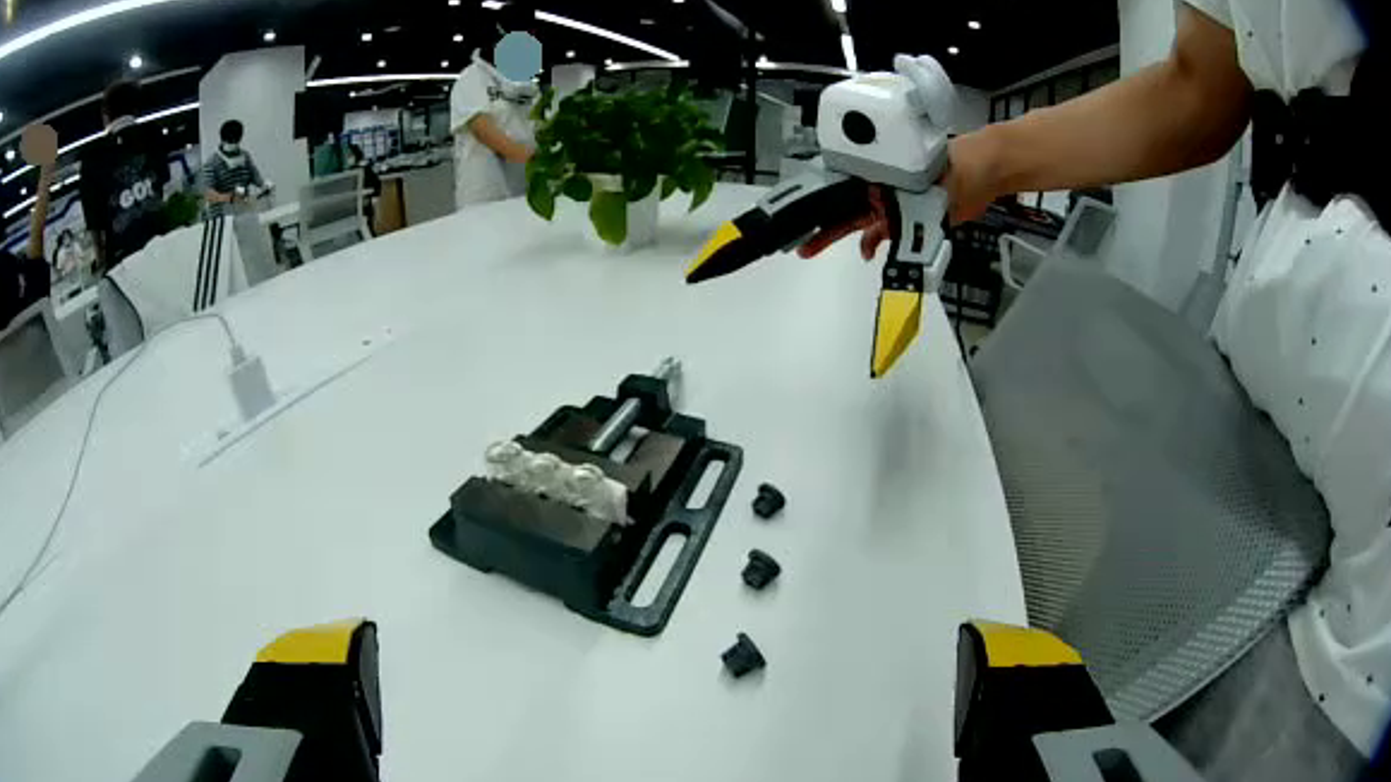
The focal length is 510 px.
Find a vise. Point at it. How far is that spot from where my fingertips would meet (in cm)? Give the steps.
Where the fingertips would meet: pixel (676, 653), depth: about 11.6 cm
Vise: pixel (531, 526), depth: about 20.9 cm
Forward = object depth - fingertip depth = 20.9 - 11.6 = 9.3 cm
Right of the fingertips: about -6.0 cm
Down from the fingertips: about -1.1 cm
Straight-line distance = sqrt(forward^2 + right^2 + down^2) = sqrt(9.3^2 + (-6.0)^2 + (-1.1)^2) = 11.1 cm
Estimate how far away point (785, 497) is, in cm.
27.6
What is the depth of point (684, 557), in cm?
24.5
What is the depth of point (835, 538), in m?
0.26
